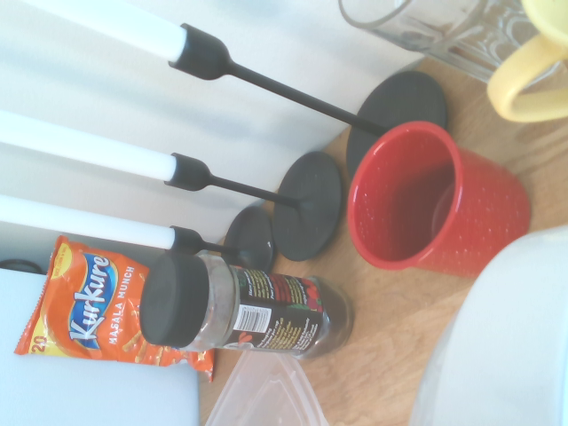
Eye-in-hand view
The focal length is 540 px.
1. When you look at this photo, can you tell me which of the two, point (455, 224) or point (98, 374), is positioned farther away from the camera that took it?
point (98, 374)
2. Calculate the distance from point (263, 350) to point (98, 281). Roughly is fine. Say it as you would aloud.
twenty-eight centimetres
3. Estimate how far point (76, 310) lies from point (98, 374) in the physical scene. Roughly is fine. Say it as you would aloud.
eight centimetres
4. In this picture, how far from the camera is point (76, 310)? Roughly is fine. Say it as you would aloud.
fifty-nine centimetres
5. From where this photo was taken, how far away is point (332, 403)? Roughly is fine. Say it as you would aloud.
forty-two centimetres
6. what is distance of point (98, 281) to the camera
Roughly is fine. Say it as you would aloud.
sixty centimetres
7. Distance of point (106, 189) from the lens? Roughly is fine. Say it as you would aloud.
fifty-eight centimetres
